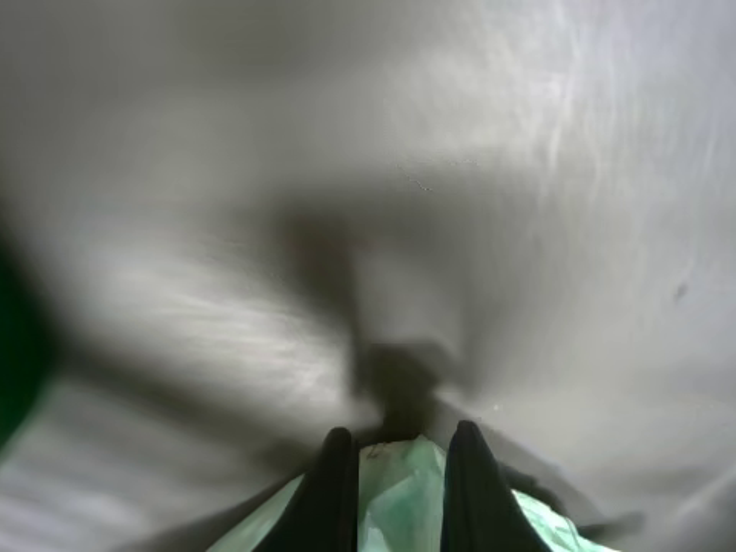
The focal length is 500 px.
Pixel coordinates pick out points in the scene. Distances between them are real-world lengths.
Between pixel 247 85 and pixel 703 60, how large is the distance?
0.231 ft

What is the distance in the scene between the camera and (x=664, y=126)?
0.259 ft

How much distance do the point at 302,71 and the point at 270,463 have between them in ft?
0.278

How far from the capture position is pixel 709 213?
3.34 inches

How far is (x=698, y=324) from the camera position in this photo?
0.311 ft

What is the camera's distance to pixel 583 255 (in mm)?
89

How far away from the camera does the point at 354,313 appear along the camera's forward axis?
96 mm

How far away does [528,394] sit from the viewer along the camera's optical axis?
10.4cm

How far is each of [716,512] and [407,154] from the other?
0.114 meters

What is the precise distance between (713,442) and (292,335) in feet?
0.315

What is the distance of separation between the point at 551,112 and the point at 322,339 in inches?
2.29

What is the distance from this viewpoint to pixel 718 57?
0.074 meters

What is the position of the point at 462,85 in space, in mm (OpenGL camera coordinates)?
(15, 30, -77)

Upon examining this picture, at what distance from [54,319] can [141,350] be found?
0.017 m

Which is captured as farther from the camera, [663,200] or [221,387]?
[221,387]

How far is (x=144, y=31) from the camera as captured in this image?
0.246 ft

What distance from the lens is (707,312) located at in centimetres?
9.4

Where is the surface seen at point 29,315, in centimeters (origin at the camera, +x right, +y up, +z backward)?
(-6.5, -0.7, -9.7)

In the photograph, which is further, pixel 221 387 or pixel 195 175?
pixel 221 387

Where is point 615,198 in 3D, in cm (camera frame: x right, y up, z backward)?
(4.3, 1.3, -8.4)

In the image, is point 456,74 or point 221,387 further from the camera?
point 221,387
